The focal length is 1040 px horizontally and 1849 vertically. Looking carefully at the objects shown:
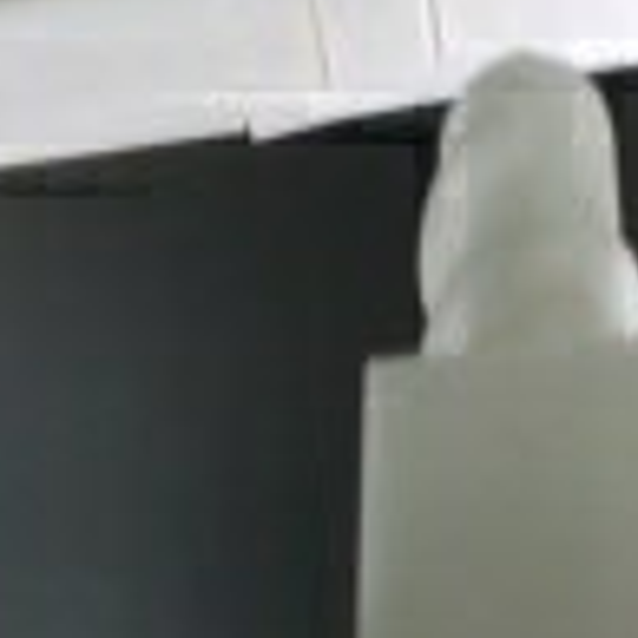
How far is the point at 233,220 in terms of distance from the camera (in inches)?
9.47

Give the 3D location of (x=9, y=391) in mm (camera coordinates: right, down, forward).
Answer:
(-77, 10, 277)

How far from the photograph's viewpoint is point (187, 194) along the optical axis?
23.9 centimetres

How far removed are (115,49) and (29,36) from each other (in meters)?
0.01

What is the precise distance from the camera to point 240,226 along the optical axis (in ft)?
0.79

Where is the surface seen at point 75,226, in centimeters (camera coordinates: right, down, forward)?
(-5.5, -1.2, 24.9)

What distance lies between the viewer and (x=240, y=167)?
0.23 meters

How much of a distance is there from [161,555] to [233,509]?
0.083 feet

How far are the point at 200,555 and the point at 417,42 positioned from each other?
14.6 cm

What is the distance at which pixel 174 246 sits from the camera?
9.72 inches

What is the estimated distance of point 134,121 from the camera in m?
0.19

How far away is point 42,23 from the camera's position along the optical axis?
18.4cm

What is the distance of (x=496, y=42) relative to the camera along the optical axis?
171 mm

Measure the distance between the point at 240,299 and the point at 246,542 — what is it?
55 millimetres

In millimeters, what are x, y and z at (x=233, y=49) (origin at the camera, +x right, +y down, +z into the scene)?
(-14, -26, 180)

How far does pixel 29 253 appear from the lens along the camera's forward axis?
254mm

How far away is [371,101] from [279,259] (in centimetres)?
6.8
